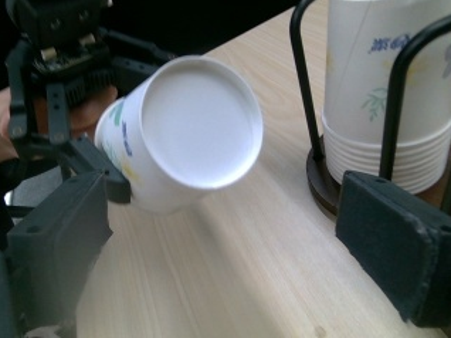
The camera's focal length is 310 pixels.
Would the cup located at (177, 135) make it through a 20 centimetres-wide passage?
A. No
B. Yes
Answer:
B
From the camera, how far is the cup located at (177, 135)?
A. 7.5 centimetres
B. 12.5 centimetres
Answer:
B
